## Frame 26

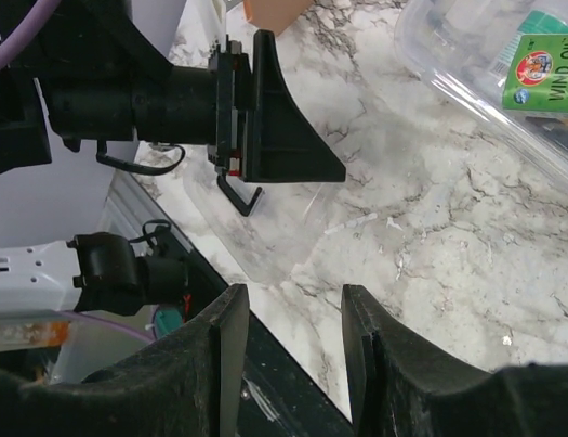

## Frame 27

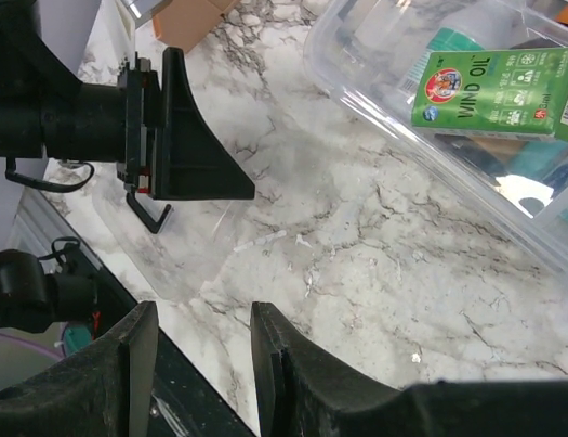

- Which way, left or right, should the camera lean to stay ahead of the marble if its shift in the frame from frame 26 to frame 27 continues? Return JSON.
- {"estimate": "left"}
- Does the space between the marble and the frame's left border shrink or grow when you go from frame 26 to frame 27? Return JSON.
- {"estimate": "shrink"}
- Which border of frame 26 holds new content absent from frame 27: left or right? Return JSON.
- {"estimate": "left"}
